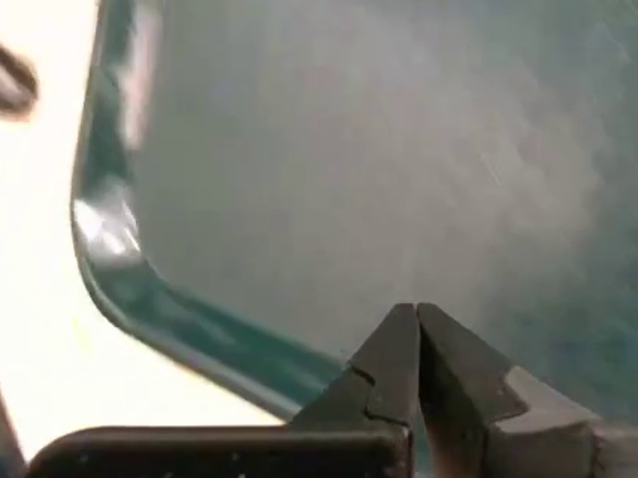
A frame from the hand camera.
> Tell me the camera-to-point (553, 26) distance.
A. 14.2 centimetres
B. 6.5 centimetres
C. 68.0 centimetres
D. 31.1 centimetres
A
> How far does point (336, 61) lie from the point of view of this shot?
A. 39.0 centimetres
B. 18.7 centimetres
B
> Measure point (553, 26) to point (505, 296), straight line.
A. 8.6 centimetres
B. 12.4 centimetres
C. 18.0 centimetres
A
